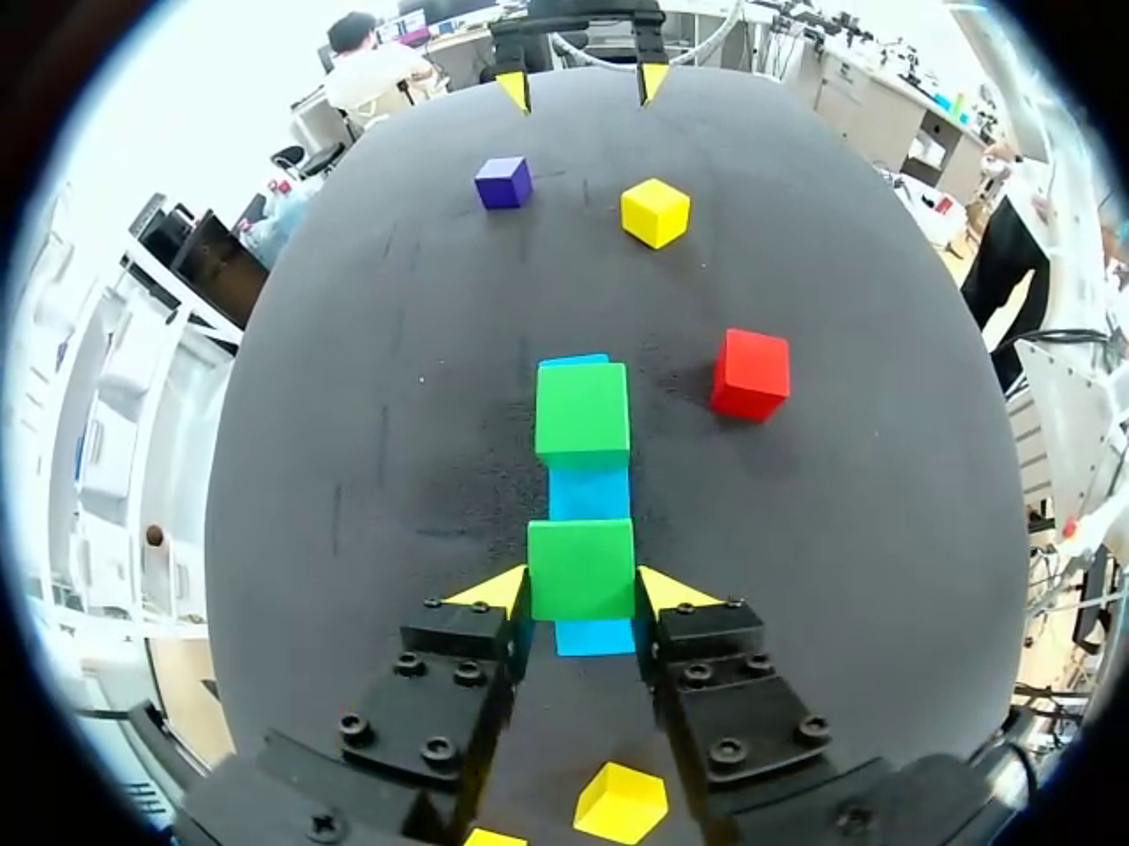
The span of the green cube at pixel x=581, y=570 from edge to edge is 3.0 cm.
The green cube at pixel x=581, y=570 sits 9.9 cm from the camera.
